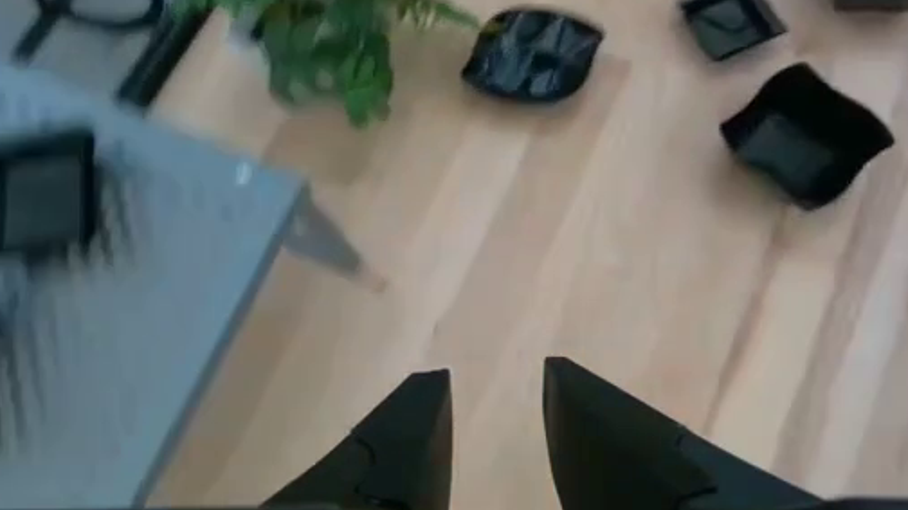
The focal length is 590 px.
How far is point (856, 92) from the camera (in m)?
0.439
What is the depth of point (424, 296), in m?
0.424
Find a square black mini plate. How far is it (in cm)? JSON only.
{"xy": [732, 20], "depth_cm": 45.7}
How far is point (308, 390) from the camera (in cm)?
41.1
